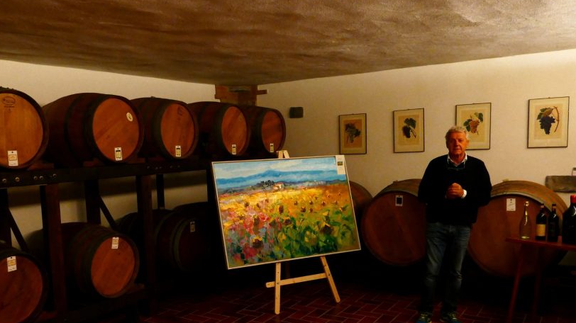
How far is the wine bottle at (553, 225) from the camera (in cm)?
434.0
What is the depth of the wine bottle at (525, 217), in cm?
455.1
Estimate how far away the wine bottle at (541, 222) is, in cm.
439.1
